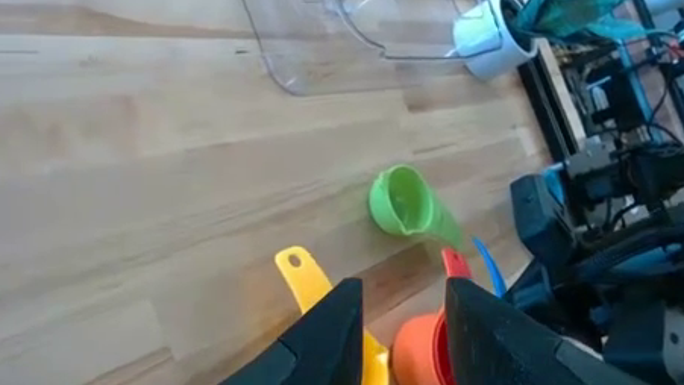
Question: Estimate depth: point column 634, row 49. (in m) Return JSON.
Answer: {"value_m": 1.569}

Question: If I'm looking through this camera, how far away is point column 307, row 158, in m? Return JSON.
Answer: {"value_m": 0.434}

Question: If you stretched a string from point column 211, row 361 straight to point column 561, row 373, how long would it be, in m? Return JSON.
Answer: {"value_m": 0.297}

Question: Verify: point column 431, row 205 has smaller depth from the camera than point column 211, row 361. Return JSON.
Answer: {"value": false}

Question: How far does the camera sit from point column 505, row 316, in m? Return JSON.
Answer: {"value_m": 0.083}

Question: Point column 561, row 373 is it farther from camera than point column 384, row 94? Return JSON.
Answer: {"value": false}

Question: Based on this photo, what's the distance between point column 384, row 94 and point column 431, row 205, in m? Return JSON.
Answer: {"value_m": 0.138}

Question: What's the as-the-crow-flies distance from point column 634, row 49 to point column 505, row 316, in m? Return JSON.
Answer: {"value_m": 1.817}

